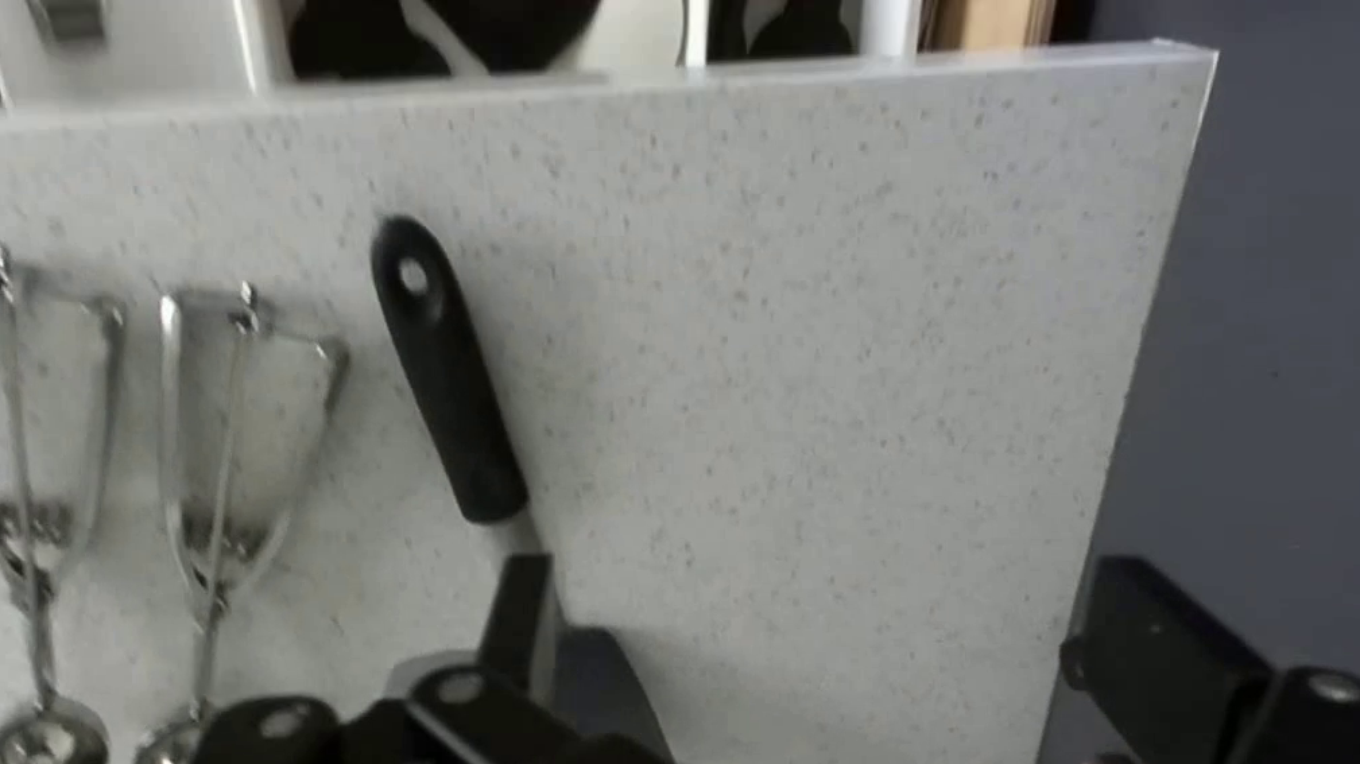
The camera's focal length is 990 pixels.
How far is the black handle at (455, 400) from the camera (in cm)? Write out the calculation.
Physical size ~ 12.1 cm
Endpoints: (394, 217), (496, 523)
Size in the image = sqrt((496 - 394)**2 + (523 - 217)**2) = 323 px
Distance from the camera = focal length * physical size / size in the image = 990 * 12.1 / 323 = 37.1 cm
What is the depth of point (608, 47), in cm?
44.7
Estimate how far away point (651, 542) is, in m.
0.42
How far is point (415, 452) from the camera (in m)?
0.38
